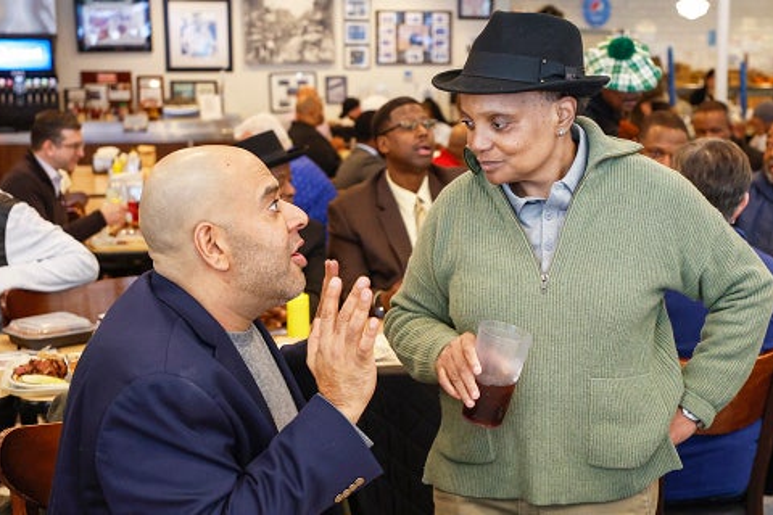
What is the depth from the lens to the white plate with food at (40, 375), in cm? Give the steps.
Edges: (2, 375), (72, 375)
True size across the line of sight ≈ 20.4 cm
Size in pixels = 72 - 2 = 70 px
Focal length ≈ 1200 px
Distance = focal length * true size / size in pixels = 1200 * 20.4 / 70 = 349.7 cm
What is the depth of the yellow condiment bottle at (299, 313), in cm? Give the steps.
Edges: (299, 294), (300, 339)
True size across the line of sight ≈ 15.4 cm
Size in pixels = sqrt((300 - 299)^2 + (339 - 294)^2) = 45 px
Distance = focal length * true size / size in pixels = 1200 * 15.4 / 45 = 410.7 cm
